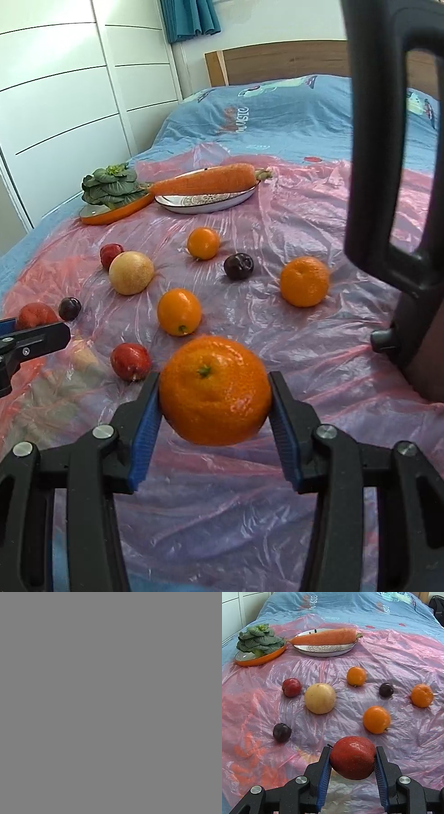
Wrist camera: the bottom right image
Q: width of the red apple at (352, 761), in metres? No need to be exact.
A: 0.03 m
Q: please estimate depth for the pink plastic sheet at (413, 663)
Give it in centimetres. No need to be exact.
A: 35 cm
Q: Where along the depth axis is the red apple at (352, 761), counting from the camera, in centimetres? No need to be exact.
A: 10 cm
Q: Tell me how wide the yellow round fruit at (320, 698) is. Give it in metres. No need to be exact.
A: 0.05 m
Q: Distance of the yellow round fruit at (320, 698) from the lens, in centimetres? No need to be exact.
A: 23 cm
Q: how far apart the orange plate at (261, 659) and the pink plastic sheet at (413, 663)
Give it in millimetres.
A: 390 mm
